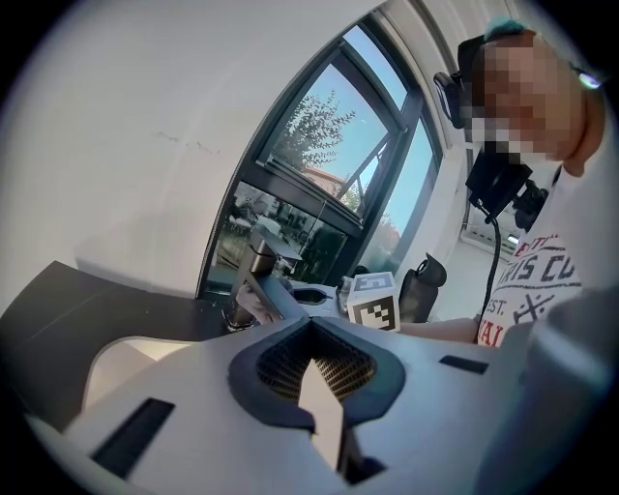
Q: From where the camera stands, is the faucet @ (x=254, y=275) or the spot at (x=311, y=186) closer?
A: The faucet @ (x=254, y=275)
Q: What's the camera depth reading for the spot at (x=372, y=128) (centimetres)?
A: 76.1 centimetres
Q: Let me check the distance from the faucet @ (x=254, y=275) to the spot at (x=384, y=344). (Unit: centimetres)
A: 19.4 centimetres
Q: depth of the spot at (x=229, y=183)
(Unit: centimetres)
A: 23.7 centimetres
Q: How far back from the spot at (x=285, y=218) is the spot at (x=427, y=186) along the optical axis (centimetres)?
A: 61.9 centimetres
